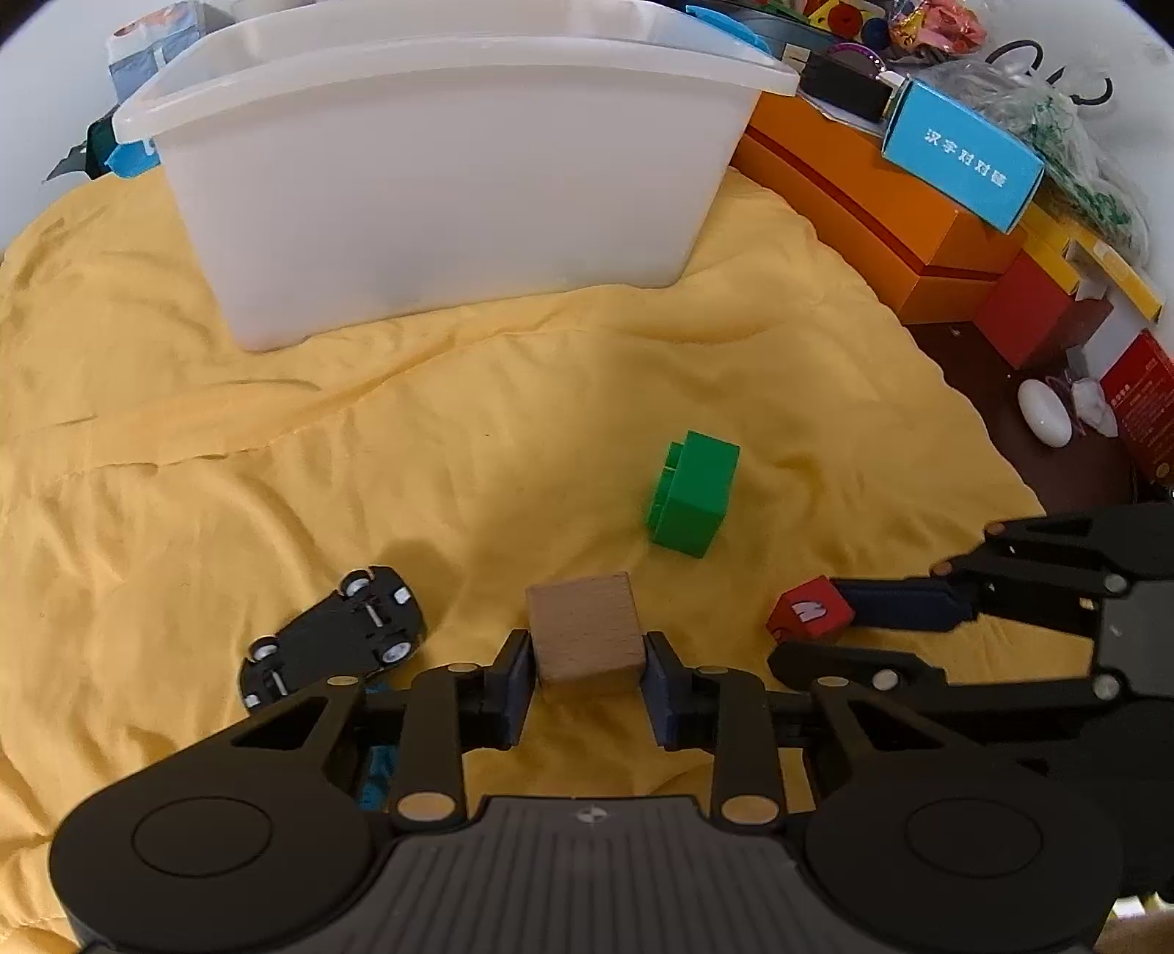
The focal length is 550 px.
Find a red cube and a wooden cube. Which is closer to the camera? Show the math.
Red cube: pixel (806, 613), depth ~ 15.9 cm
Wooden cube: pixel (582, 631), depth ~ 13.3 cm
Comparison: 13.3 < 15.9
Closer: wooden cube
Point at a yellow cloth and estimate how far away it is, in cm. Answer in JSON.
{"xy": [184, 456], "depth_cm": 17.0}
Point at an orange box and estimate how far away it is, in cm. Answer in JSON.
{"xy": [866, 212], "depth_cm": 28.8}
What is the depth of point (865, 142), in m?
0.266
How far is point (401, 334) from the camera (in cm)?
21.6
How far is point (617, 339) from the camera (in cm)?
23.0
